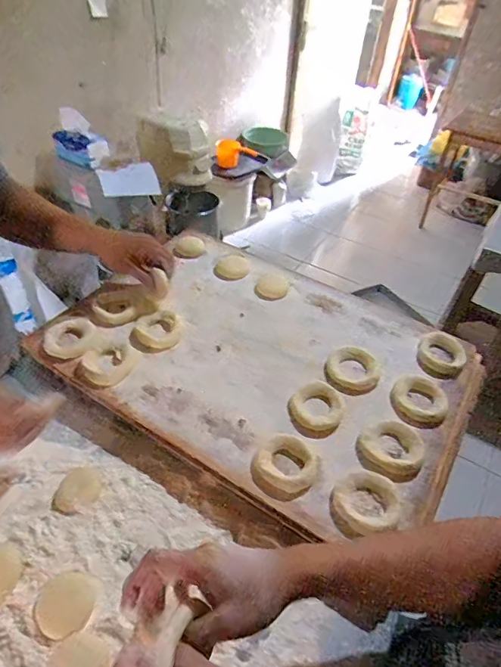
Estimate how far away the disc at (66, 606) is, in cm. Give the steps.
Edge pixels: (62, 572), (62, 640)
Actual size ~ 7.1 cm
Size in the image = 640 - 572 = 68 px
Focal length ~ 430 px
Distance = focal length * actual size / size in the image = 430 * 7.1 / 68 = 44.9 cm
